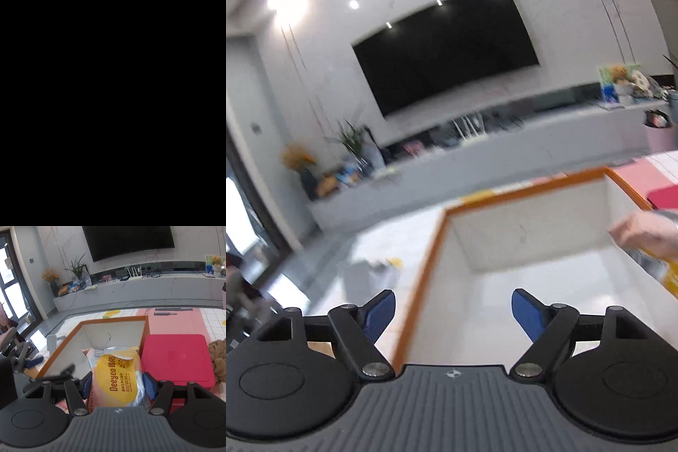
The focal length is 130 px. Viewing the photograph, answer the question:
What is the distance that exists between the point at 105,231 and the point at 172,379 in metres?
1.95

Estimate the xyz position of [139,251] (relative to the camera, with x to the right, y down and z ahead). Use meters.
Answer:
(0.351, -1.218, 1.482)

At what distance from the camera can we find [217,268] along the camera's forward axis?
1075 mm

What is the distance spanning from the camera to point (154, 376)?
0.579ft

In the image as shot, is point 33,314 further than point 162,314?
Yes

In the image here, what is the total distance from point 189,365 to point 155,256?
180.1cm

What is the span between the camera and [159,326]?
0.46 metres

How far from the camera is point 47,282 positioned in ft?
7.33

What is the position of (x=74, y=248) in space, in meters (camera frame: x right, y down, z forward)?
(-0.655, -1.506, 1.712)

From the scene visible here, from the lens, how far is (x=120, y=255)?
5.292 ft

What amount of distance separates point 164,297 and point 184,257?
0.67 metres

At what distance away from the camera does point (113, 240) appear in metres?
1.41

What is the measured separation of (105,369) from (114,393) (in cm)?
2.4

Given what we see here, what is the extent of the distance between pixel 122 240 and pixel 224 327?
1.67 metres

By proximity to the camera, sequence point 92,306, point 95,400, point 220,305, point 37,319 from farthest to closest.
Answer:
point 37,319
point 92,306
point 220,305
point 95,400

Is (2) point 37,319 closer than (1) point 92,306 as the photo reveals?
No

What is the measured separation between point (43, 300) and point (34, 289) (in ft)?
1.05

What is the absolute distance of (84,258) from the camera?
1807 mm

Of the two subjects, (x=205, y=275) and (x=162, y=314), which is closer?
(x=162, y=314)

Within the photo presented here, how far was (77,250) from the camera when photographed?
67.85 inches

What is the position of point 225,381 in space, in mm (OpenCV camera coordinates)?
(235, 89, 185)

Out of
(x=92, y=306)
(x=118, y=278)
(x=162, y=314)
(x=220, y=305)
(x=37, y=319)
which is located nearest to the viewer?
(x=162, y=314)

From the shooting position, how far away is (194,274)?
1.32 m
